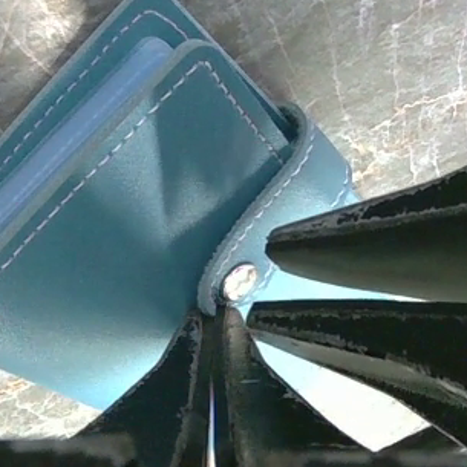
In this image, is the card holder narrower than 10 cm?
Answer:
Yes.
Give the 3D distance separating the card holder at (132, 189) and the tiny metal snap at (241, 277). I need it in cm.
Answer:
The real-world distance between the card holder at (132, 189) and the tiny metal snap at (241, 277) is approximately 3.2 cm.
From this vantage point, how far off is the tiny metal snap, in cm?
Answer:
The depth at the tiny metal snap is 13.8 cm.
